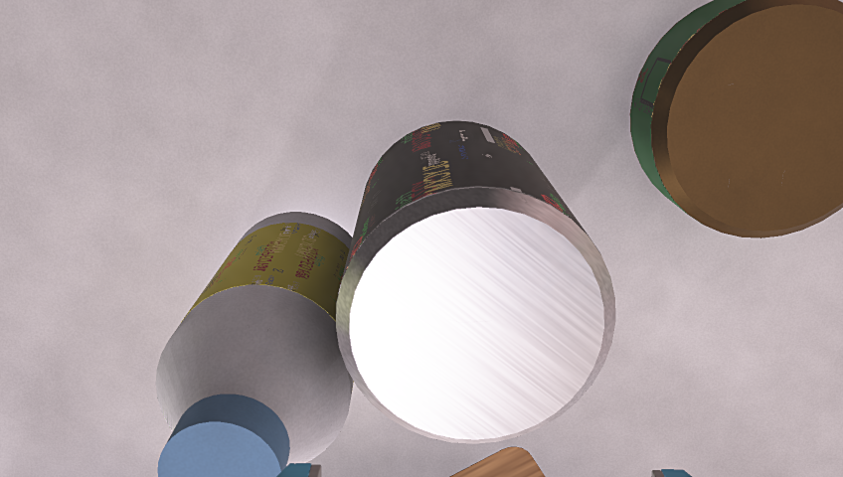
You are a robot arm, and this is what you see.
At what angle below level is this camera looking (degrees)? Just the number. 72
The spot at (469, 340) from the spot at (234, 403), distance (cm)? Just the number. 6
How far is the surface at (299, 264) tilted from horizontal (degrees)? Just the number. 90
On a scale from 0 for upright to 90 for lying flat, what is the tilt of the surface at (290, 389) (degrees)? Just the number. 31
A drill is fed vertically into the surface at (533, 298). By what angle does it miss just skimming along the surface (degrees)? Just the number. 90
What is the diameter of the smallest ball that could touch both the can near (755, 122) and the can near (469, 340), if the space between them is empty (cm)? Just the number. 4
